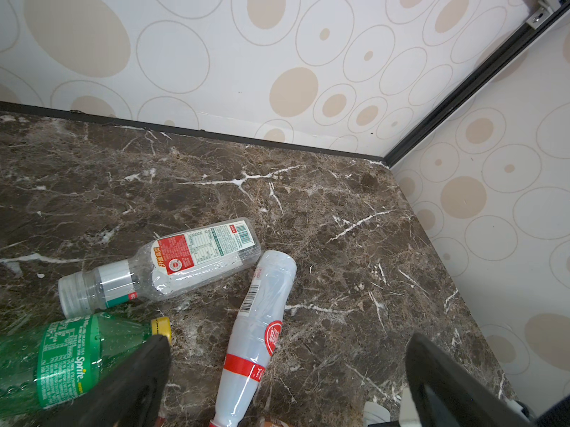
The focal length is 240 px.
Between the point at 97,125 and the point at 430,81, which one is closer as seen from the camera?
the point at 97,125

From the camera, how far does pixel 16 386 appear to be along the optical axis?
174mm

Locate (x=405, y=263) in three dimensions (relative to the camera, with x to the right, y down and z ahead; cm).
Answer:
(26.9, 10.5, 53.5)

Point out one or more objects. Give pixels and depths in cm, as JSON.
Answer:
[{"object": "green bottle", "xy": [21, 362], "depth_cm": 17.9}]

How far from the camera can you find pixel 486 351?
1.688 ft

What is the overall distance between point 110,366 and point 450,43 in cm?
73.5

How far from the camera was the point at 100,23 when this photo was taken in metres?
0.310

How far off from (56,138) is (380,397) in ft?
1.890

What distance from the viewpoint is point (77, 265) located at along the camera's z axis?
0.270 m

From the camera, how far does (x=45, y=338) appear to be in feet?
0.627

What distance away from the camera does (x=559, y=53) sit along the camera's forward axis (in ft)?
1.573

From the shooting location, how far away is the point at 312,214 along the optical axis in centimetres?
48.0

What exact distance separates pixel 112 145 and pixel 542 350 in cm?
91.0

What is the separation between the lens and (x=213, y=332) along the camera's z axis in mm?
300

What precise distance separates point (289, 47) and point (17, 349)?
480 millimetres

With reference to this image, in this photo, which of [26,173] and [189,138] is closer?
[26,173]

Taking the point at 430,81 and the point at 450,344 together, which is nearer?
the point at 450,344

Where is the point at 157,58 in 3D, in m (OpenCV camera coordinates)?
(-0.193, -0.221, 0.364)
